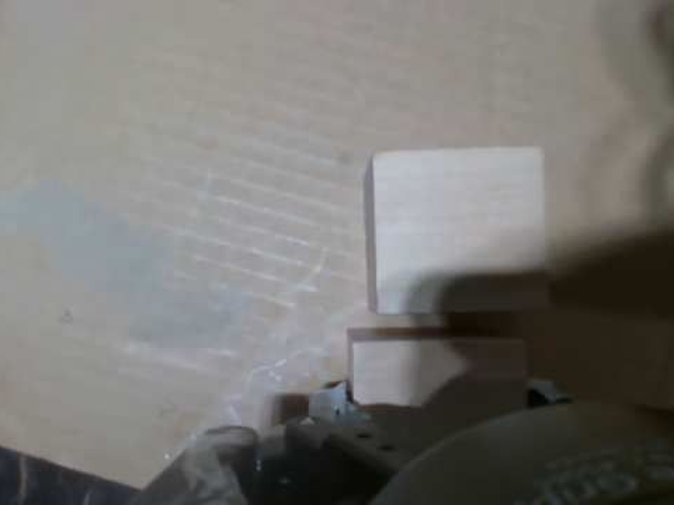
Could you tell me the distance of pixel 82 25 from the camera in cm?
24.5

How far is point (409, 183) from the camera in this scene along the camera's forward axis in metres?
0.191

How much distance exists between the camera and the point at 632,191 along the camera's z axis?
0.788 feet

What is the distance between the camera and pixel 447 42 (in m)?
0.243

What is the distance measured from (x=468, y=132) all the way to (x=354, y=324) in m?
0.084

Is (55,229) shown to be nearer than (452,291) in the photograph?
No

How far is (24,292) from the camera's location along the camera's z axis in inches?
9.40

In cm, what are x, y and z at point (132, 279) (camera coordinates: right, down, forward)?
(-7.7, 1.0, 23.9)

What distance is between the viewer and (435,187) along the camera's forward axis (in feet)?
0.625

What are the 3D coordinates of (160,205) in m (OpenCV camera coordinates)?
(-0.067, -0.018, 0.240)

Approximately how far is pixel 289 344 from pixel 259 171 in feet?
0.218

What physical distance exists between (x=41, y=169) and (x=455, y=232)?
0.523 ft

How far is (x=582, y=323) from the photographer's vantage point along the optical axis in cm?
23.8

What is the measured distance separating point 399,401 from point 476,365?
24 mm

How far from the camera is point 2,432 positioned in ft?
0.782

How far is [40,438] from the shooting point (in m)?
0.238

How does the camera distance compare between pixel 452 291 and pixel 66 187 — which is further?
pixel 66 187

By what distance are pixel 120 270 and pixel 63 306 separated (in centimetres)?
2.5

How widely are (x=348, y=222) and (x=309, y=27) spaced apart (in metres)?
0.076

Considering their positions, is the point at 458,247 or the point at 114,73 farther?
the point at 114,73

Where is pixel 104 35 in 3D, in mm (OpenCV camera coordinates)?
(-90, -84, 244)
